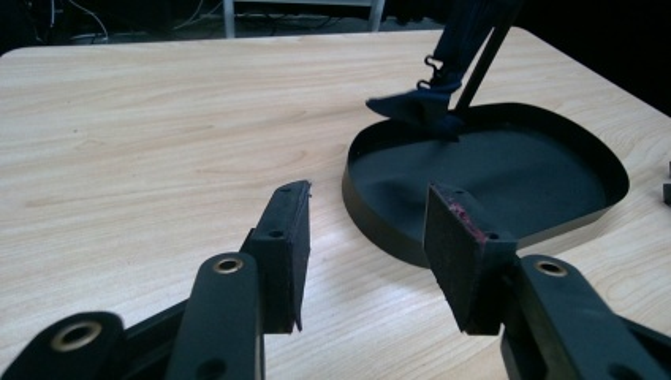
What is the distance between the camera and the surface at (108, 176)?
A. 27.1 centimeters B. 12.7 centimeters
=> A.
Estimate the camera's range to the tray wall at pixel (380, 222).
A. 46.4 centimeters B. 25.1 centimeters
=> B.
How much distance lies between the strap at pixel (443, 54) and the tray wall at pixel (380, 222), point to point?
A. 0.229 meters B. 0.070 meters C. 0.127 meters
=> C.
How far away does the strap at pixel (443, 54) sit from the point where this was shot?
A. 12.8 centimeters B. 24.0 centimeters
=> B.
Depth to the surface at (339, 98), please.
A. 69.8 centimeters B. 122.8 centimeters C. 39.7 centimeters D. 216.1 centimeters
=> C.
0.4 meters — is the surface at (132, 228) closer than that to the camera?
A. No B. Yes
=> B.
